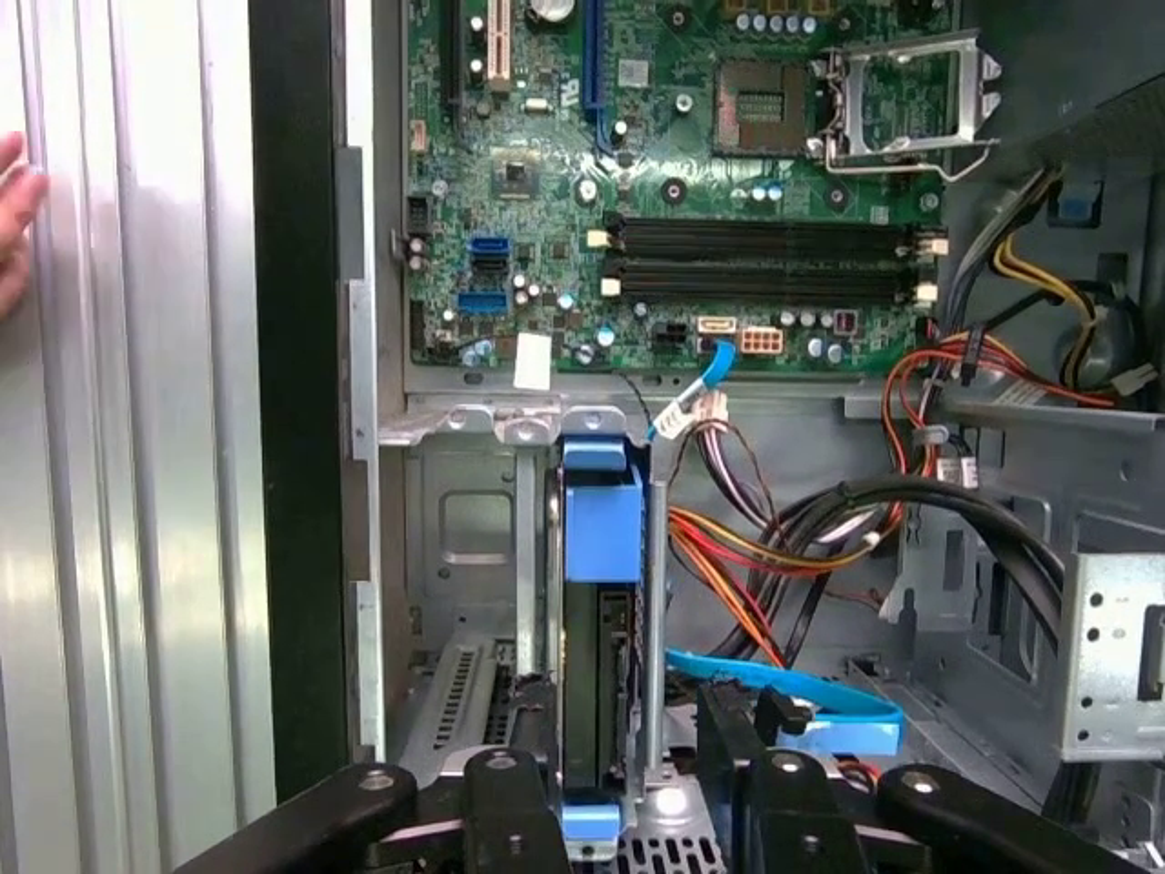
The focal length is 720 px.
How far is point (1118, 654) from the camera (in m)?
0.20
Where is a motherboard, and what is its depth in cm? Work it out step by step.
Position in the image: (625, 195)
Edge pixels: (408, 187), (942, 187)
Apparent size = 942 - 408 = 534 px
Physical size ~ 24.5 cm
Distance from the camera = focal length * physical size / apparent size = 720 * 24.5 / 534 = 33.0 cm
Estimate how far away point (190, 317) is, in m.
0.34
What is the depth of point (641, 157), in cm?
32.6
